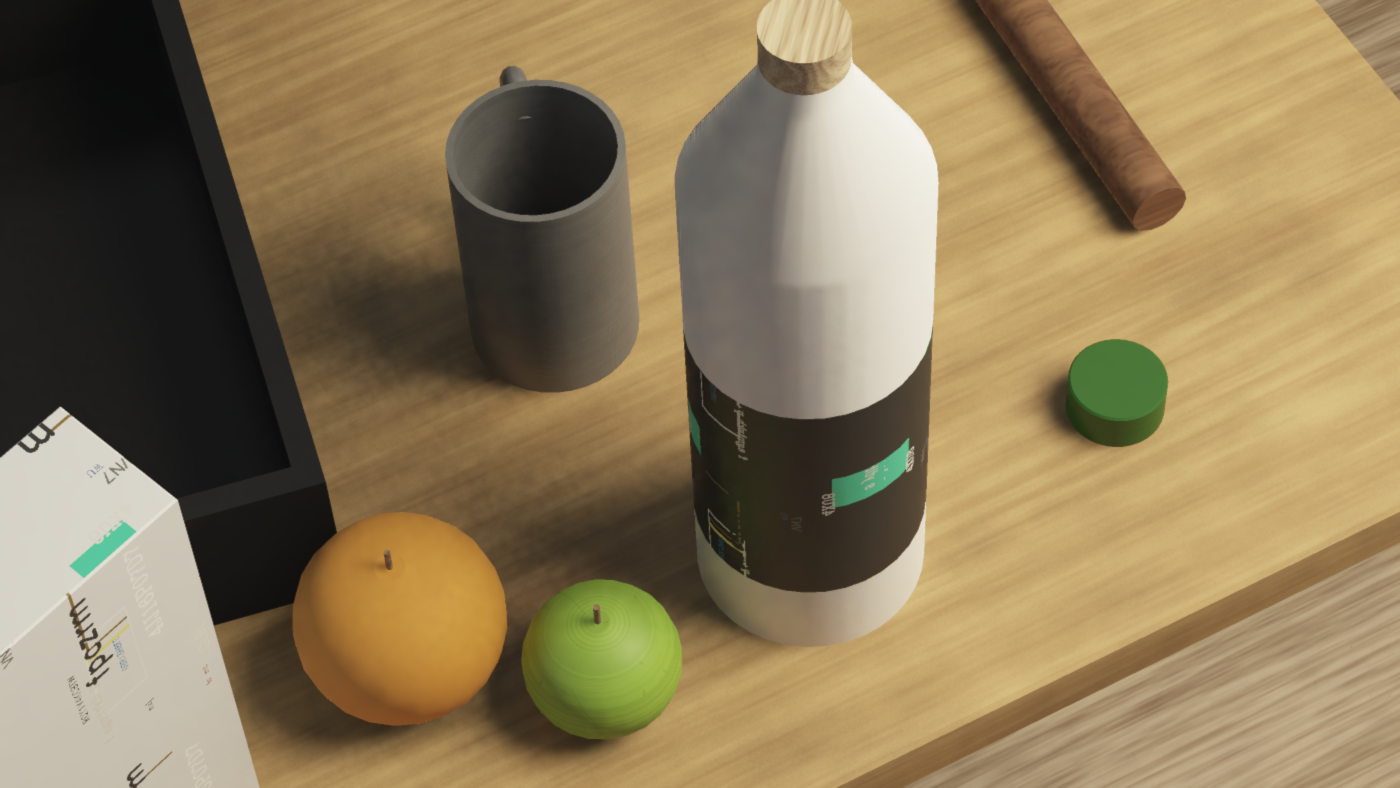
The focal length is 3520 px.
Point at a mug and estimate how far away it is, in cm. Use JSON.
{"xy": [546, 266], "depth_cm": 134.2}
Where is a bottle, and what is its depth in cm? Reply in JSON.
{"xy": [808, 336], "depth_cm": 117.3}
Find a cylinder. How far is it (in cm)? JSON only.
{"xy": [1116, 392], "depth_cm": 137.9}
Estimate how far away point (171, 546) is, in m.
1.164
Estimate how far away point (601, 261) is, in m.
1.355
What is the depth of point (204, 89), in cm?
141.0
